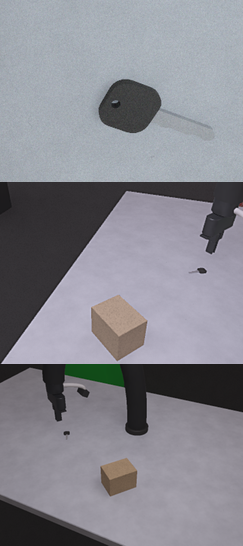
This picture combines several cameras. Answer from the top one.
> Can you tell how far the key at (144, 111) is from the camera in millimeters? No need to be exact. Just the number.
154
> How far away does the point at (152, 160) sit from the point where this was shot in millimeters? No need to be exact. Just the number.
176
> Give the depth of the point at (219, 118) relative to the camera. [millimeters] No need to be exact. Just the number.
168
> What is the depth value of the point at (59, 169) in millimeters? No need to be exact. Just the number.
170
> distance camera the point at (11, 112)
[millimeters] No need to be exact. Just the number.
148
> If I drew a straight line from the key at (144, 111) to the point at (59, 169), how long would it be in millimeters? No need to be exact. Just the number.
51
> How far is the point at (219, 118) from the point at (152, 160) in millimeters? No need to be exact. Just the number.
36
